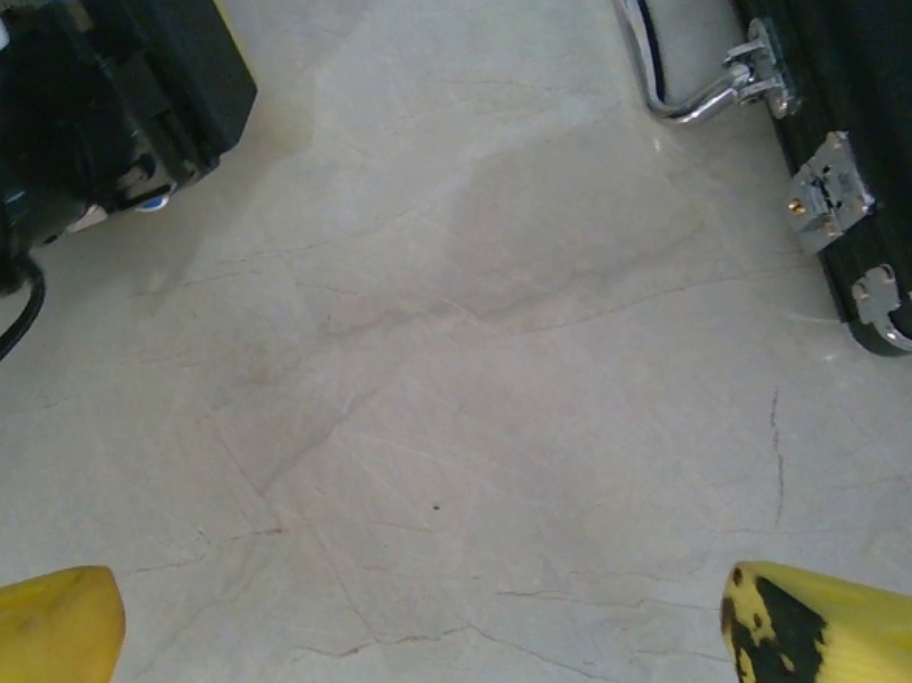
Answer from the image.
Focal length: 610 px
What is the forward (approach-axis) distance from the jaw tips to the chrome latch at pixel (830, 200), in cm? ~11.9cm
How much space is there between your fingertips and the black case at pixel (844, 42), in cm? ~19.1cm
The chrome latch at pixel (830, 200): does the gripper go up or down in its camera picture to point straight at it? up
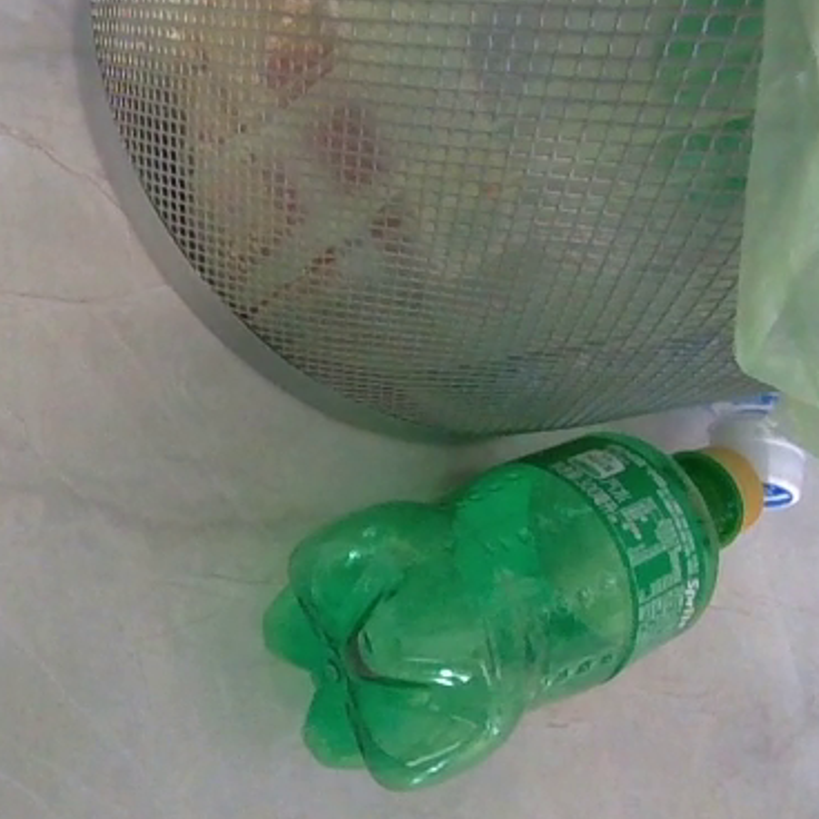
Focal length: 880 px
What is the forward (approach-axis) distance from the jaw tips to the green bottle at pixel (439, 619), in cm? ~7.5cm
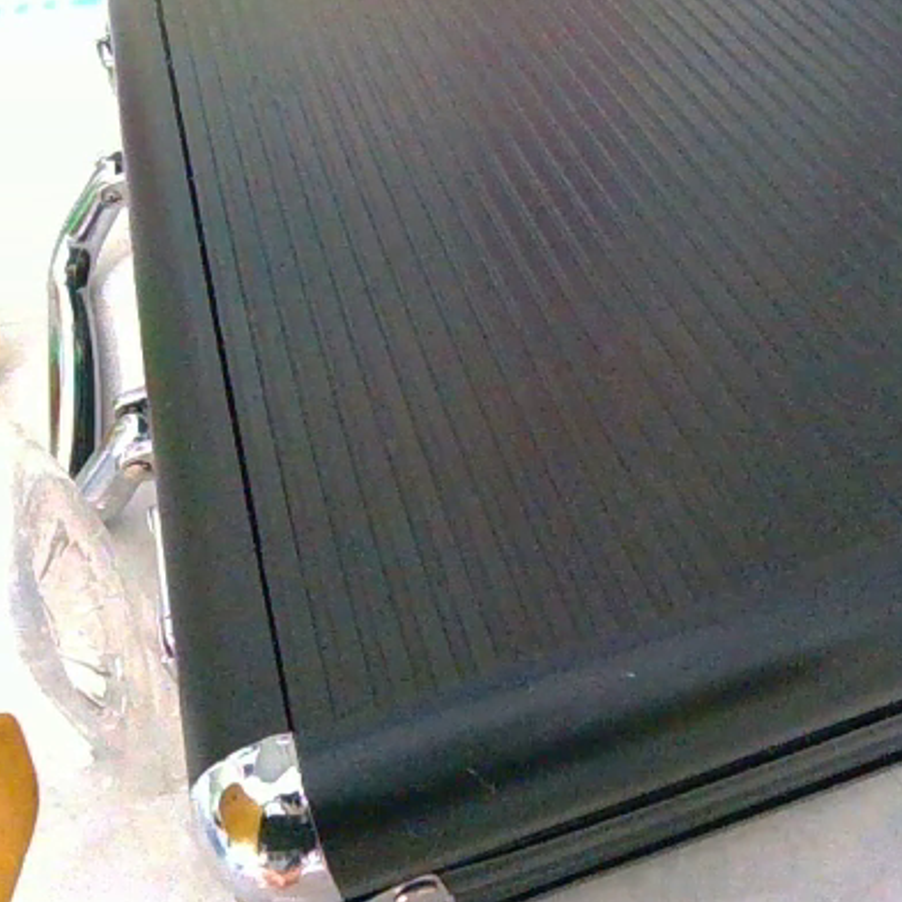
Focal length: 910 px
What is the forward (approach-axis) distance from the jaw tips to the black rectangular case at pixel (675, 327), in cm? ~6.2cm
